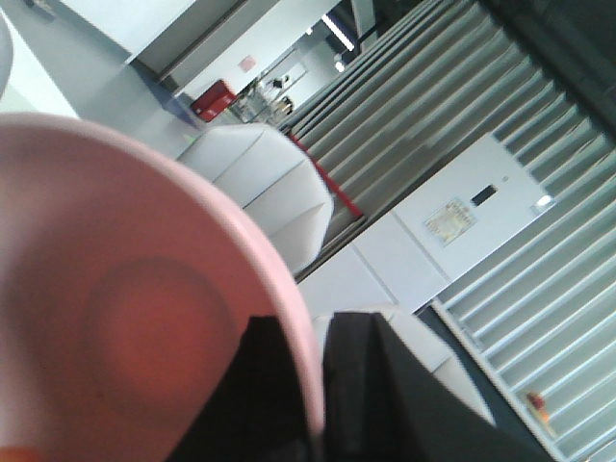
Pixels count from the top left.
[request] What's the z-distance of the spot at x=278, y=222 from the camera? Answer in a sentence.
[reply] The camera sees the spot at x=278, y=222 at a depth of 1.44 m.
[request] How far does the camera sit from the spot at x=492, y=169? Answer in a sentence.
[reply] The camera is separated from the spot at x=492, y=169 by 2.84 m.
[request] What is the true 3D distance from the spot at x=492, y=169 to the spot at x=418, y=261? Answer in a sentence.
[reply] A string stretched from the spot at x=492, y=169 to the spot at x=418, y=261 would measure 0.70 m.
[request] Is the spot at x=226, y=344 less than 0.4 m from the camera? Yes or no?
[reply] yes
